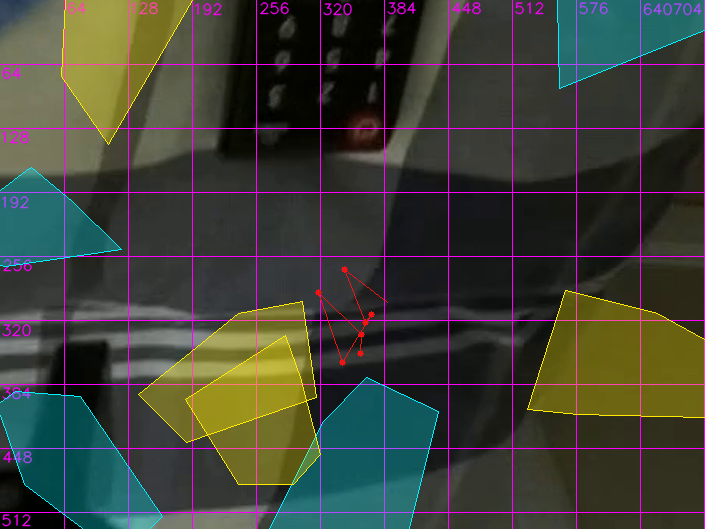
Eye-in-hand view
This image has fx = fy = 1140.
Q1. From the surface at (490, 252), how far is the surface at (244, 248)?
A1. roughly 7.7 cm

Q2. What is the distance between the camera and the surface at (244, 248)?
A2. roughly 30.2 cm

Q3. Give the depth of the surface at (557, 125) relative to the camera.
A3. roughly 31.1 cm

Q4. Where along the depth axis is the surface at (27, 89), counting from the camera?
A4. roughly 24.2 cm

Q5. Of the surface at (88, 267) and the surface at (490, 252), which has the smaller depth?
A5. the surface at (88, 267)

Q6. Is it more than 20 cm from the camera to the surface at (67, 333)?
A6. yep

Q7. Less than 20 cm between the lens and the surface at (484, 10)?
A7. nope

